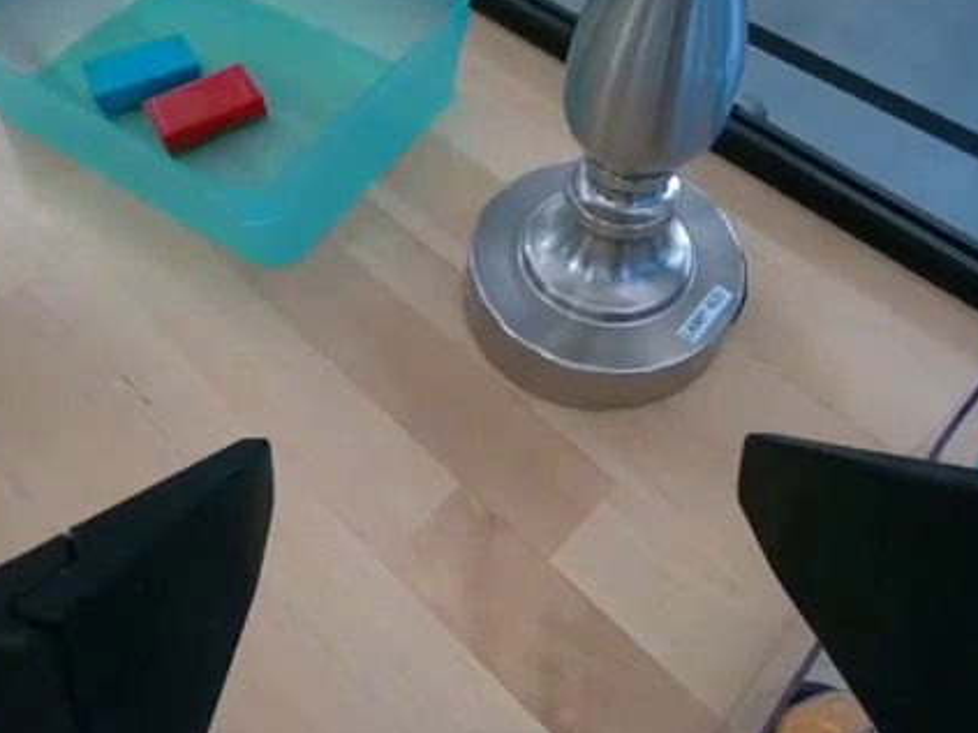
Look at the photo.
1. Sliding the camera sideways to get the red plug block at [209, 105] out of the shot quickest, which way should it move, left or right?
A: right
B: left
A: right
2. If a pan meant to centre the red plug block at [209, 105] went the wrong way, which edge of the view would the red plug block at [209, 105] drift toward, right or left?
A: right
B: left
B: left
